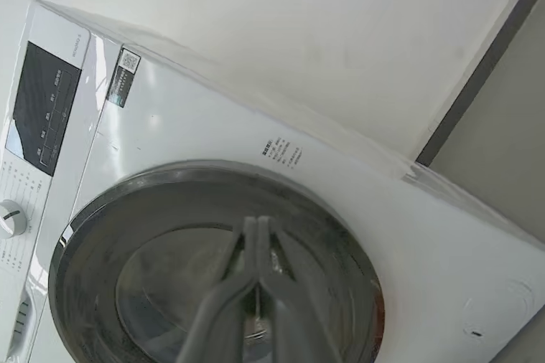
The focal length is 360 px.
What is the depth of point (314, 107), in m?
1.014
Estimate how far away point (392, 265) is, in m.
0.506
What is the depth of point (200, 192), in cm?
42.7
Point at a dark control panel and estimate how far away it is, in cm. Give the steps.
Position in the image: (43, 108)
Edges: (29, 163), (54, 55)
Span in pixels = sqrt((54 - 29)^2 + (163 - 55)^2) = 111 px
Real span: about 15.1 cm
Distance from the camera = focal length * real span / span in pixels = 360 * 15.1 / 111 = 49.0 cm
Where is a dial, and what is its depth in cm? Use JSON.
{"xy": [10, 218], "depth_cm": 50.6}
